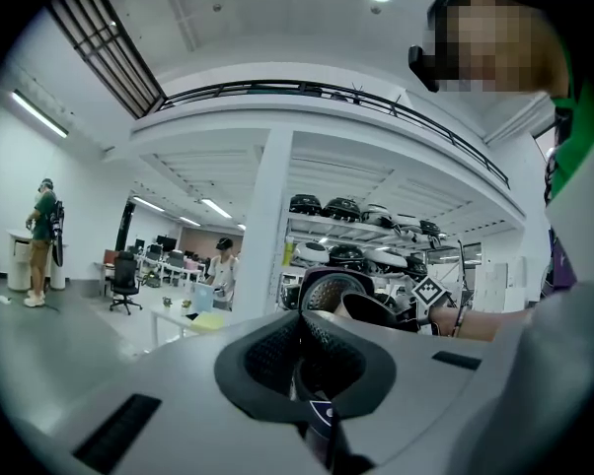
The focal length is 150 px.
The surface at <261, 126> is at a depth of 121.8 cm.
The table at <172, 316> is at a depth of 112.3 cm.
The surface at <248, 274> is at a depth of 96.8 cm.
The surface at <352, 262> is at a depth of 111.0 cm.
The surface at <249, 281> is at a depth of 96.0 cm.
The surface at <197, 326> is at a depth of 109.7 cm.
